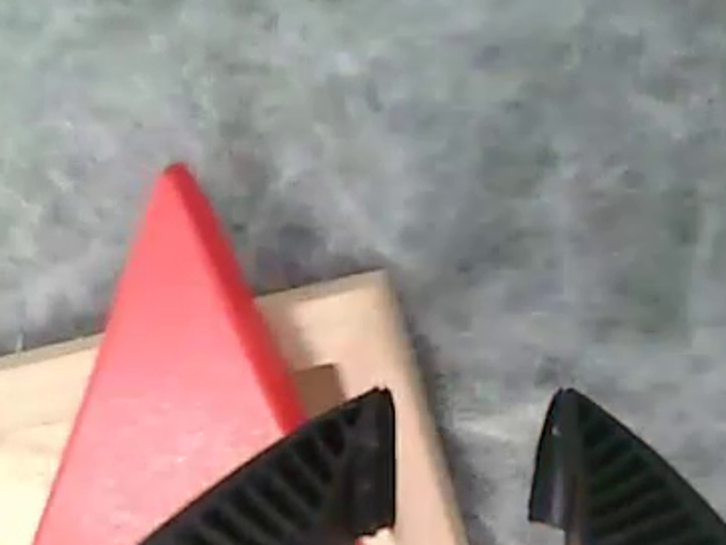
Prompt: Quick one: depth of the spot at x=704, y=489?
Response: 14.0 cm

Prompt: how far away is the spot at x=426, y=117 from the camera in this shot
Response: 13.0 cm

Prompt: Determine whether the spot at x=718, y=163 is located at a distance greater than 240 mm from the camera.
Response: No

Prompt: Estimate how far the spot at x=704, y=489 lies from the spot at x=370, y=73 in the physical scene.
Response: 8.3 cm

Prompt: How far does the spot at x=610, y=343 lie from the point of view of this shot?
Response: 13.5 cm

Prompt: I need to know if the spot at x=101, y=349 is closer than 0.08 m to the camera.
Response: No

